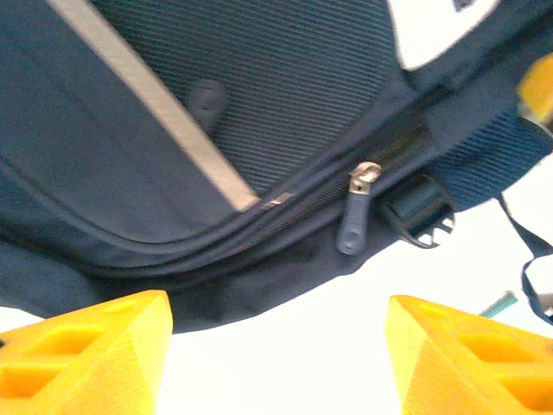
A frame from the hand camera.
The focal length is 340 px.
Taking depth into account, the dark buckle at [420, 214] and the spot at pixel [34, 307] are 0.181 m apart.
Measured from the camera, the closer of the spot at pixel [252, 343] and the dark buckle at [420, 214] is the dark buckle at [420, 214].
The distance of the spot at pixel [223, 358] from the spot at pixel [378, 327] is about 0.110 m.
The distance from the camera to the spot at pixel [377, 250] is 0.170 m.
The nearer to the camera, of the spot at pixel [398, 249] and the spot at pixel [34, 307], is the spot at pixel [34, 307].
The direct distance between the spot at pixel [398, 249] and the spot at pixel [252, 343] works out to 0.116 m.
The distance between the lens and the spot at pixel [77, 263] is 0.147 m.
